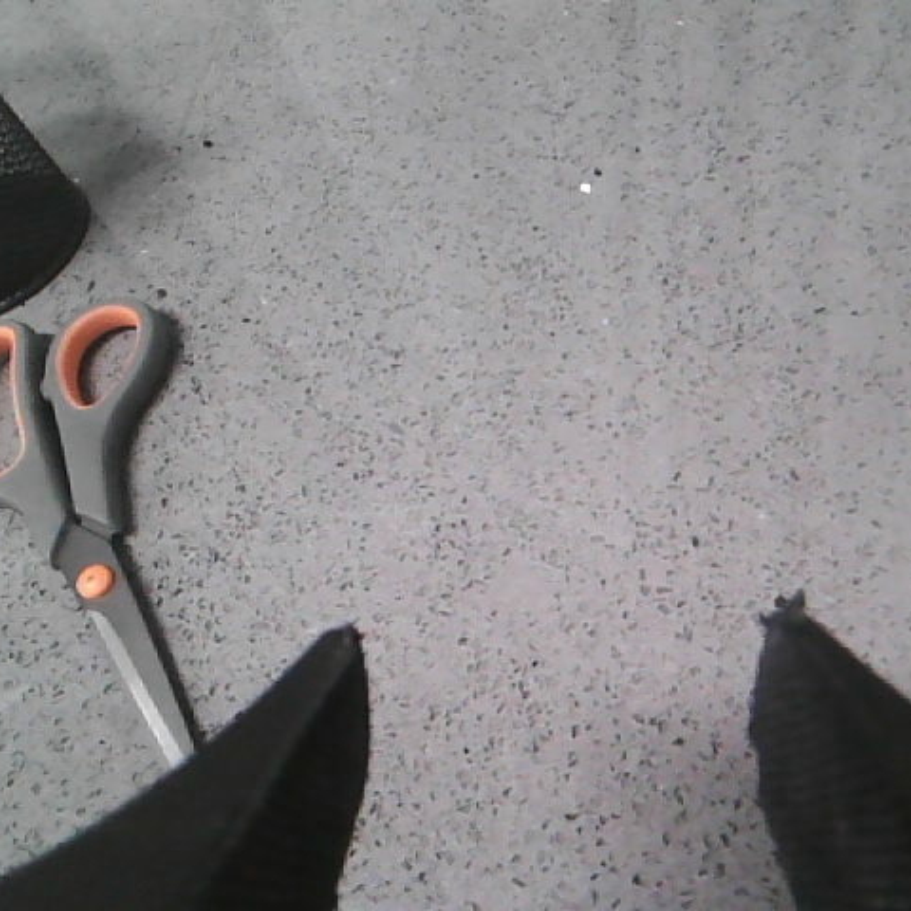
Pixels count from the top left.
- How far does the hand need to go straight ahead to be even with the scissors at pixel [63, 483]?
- about 170 mm
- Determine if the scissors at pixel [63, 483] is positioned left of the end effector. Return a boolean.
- true
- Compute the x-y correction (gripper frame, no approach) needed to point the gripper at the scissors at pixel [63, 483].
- left: 154 mm; down: 44 mm
